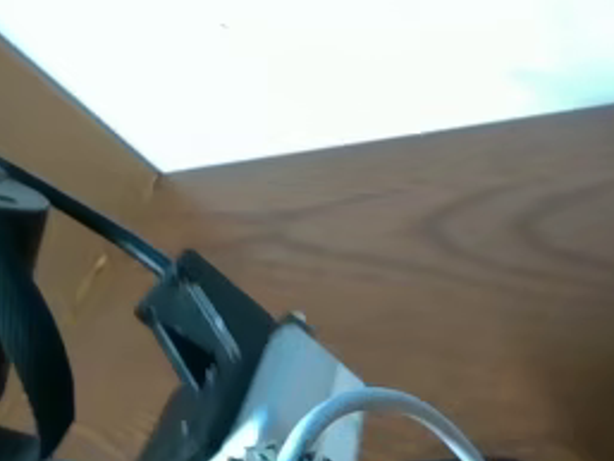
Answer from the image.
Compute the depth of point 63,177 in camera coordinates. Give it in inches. Point 63,177 sits about 37.6in away.
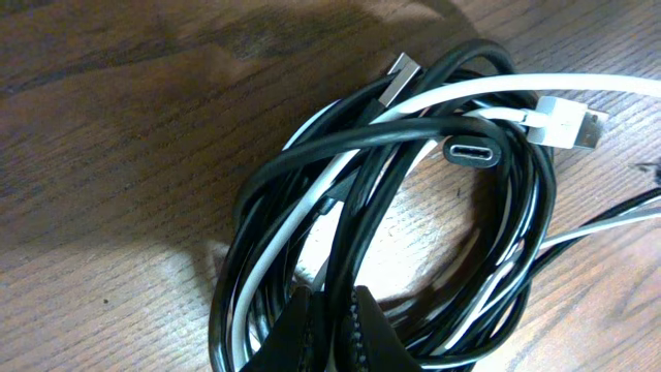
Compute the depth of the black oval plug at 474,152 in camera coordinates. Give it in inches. The black oval plug at 474,152 sits about 3.4in away.
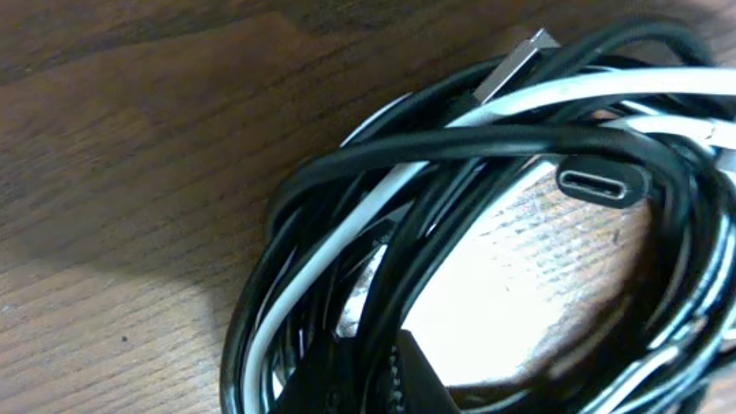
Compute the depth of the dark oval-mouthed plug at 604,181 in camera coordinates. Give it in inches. The dark oval-mouthed plug at 604,181 sits about 3.0in away.
